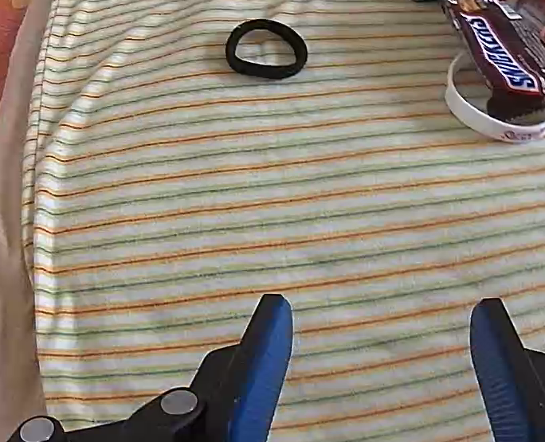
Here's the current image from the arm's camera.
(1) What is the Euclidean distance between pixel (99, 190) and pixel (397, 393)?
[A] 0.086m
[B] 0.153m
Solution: B
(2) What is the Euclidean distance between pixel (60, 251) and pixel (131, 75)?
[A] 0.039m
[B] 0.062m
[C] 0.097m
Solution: C
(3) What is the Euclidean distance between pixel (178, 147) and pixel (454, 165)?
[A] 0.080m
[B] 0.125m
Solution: B
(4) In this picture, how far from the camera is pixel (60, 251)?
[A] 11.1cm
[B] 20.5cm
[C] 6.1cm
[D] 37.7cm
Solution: B
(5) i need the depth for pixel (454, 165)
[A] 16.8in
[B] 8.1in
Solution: B
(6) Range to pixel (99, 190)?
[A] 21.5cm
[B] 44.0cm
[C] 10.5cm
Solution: A
